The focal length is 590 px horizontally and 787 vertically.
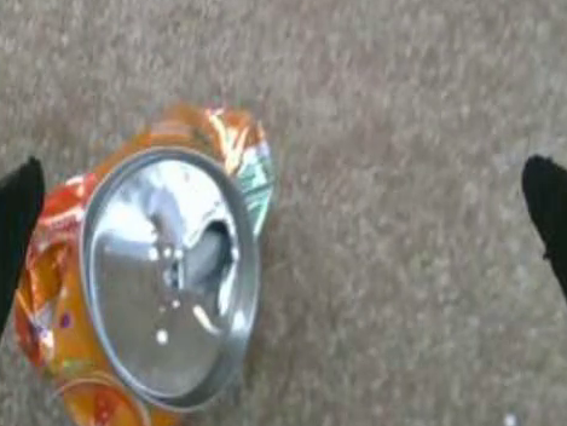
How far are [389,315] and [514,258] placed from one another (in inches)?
1.86

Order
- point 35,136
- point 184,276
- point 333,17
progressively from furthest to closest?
point 333,17 > point 35,136 > point 184,276

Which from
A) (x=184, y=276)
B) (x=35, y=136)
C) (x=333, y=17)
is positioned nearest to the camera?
(x=184, y=276)

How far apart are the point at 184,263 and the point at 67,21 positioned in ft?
0.322

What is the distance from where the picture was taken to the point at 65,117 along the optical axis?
0.190 meters

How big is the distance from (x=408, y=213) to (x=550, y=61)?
89mm

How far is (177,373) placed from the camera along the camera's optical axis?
145 millimetres

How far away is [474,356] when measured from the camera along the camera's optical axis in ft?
0.588

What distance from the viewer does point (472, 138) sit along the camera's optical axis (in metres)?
0.214

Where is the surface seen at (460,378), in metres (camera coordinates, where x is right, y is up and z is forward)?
(0.051, -0.036, 0.176)

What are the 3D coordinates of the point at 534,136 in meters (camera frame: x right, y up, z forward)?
(0.091, 0.021, 0.220)

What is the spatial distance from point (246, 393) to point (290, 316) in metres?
0.022

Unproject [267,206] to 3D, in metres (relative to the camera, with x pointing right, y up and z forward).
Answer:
(-0.006, 0.002, 0.184)

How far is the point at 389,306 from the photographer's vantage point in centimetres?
18.1

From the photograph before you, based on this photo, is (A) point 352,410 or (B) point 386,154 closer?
(A) point 352,410

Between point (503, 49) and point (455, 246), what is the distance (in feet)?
0.252

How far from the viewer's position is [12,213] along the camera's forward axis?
106 mm

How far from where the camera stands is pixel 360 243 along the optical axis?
18.8 centimetres

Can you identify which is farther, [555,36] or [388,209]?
[555,36]

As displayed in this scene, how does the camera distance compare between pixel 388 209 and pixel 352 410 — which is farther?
pixel 388 209

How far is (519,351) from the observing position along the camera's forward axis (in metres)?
0.183

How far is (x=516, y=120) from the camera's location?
8.73 inches

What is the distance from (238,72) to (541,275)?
0.113 meters
